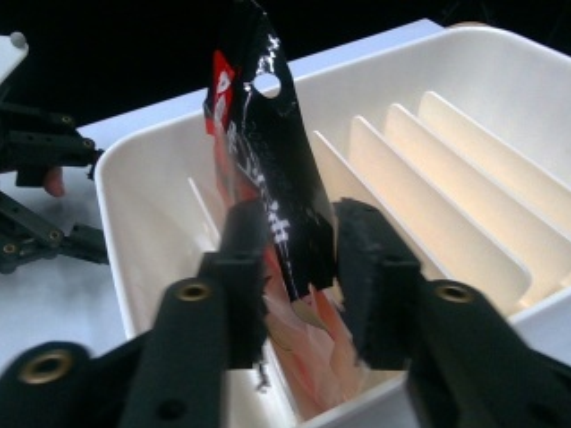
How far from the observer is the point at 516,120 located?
23.1cm

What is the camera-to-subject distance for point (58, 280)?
23.8 centimetres

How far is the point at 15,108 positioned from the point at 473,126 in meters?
0.269

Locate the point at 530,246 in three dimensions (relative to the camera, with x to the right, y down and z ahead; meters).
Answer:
(0.109, 0.014, 0.179)

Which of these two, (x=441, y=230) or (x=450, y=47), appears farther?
(x=450, y=47)

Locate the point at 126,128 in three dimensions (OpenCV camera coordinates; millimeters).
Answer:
(-144, -78, 343)

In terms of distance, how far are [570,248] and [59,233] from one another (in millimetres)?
243

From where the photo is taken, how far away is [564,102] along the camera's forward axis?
0.676ft

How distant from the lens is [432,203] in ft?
0.642

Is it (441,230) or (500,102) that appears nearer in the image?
(441,230)

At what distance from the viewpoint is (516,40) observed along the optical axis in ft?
0.715

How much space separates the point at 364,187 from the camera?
202mm

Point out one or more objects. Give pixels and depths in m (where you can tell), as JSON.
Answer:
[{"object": "packet", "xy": [269, 169]}, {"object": "divided tray", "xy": [564, 108], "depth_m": 0.207}]

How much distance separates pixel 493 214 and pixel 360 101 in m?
0.093

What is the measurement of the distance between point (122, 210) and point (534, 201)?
0.658 feet

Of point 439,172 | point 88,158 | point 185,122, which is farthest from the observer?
point 88,158

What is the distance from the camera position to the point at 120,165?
0.597 feet

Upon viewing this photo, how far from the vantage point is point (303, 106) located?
214 mm
